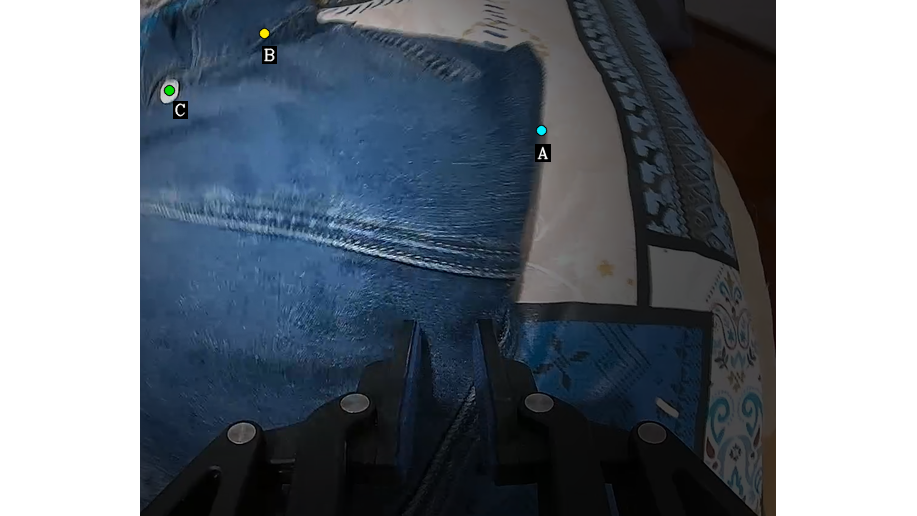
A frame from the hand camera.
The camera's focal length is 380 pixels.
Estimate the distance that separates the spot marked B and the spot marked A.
20.0 centimeters
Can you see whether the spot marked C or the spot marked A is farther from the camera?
the spot marked C
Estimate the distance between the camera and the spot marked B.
19.8 centimeters
